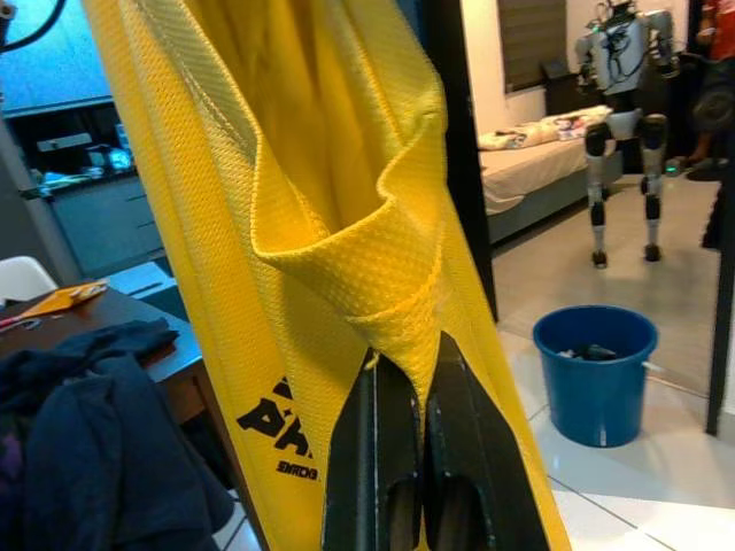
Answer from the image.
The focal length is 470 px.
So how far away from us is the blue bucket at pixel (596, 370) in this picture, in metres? I'd estimate 1.027 m.
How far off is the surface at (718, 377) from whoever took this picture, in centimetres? Roughly 103.4 cm.
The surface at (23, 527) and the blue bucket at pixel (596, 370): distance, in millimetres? About 1018 mm apart.
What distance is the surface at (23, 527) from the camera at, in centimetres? Its depth is about 44.8 cm.
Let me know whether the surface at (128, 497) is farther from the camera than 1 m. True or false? false
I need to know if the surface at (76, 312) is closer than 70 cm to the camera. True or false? false
